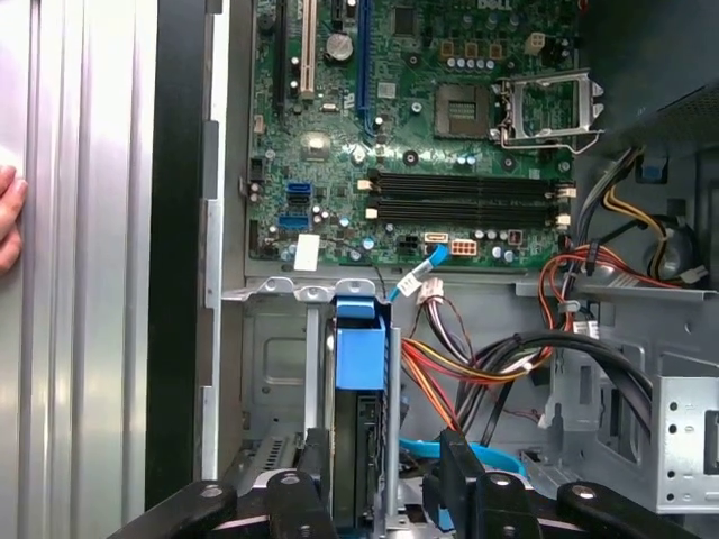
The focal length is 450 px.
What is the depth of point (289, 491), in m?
0.10
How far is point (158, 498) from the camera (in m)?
0.17
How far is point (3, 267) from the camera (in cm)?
34.1
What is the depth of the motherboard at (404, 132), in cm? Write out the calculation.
True size ≈ 22.2 cm
Edges: (252, 129), (551, 135)
Size in pixels = √((551 - 252)² + (135 - 129)²) = 299 px
Depth = focal length · true size / size in pixels = 450 · 22.2 / 299 = 33.4 cm
